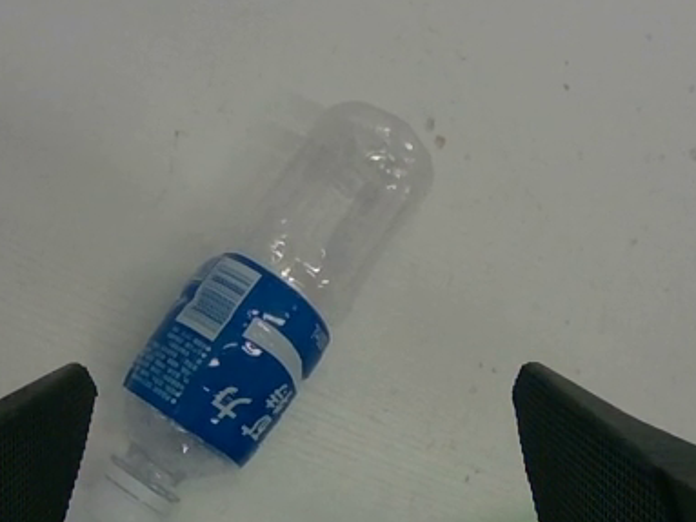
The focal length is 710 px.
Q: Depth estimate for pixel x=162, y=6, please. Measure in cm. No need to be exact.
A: 37cm.
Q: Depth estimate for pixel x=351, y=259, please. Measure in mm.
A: 312mm.
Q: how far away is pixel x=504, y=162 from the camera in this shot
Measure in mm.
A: 408mm.
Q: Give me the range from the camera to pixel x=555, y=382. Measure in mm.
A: 126mm.
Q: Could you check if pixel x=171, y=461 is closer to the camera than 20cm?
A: No.
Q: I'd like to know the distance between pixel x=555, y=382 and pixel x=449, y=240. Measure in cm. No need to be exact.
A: 26cm.
